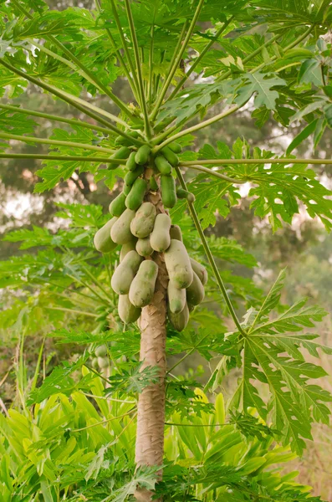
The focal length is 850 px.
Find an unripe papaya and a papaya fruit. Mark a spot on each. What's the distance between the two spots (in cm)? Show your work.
Unripe papaya: pixel (178, 264), depth ≈ 352.2 cm
Papaya fruit: pixel (144, 284), depth ≈ 352.9 cm
Offset in the image plane ≈ 16.2 cm
Depth offset = 352.9 − 352.2 = 0.7 cm
Total distance = √(offset in the image plane² + depth offset²) = √(16.2² + 0.7²) = 16.2 cm
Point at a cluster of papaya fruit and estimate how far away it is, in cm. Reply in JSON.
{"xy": [150, 242], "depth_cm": 363.4}
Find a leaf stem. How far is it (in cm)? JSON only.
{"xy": [210, 255], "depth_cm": 384.8}
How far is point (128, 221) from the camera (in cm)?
369.4
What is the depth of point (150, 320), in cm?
364.4
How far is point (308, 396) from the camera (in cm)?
388.8
